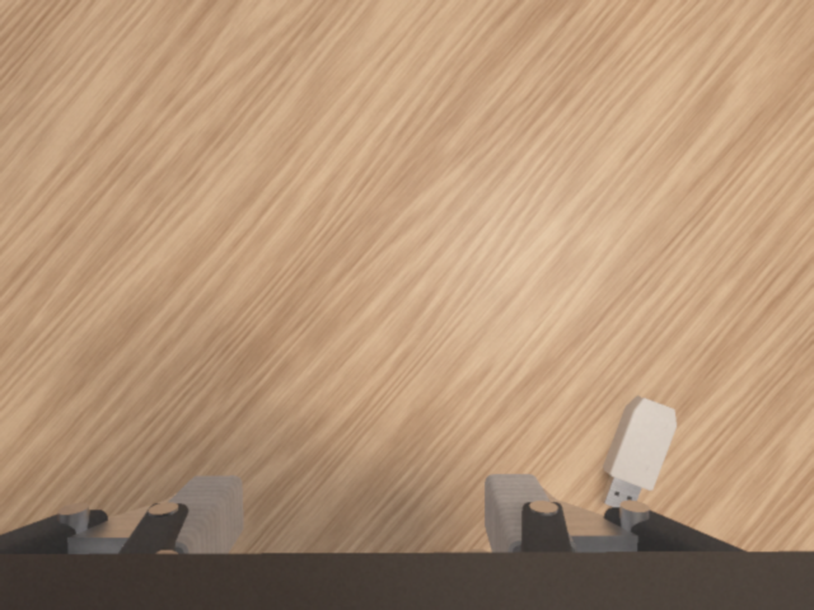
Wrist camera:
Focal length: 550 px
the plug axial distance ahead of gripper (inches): 4.2
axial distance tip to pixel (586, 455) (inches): 4.6
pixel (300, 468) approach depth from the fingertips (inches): 4.7
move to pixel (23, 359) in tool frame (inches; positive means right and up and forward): [-6.2, +0.3, +4.9]
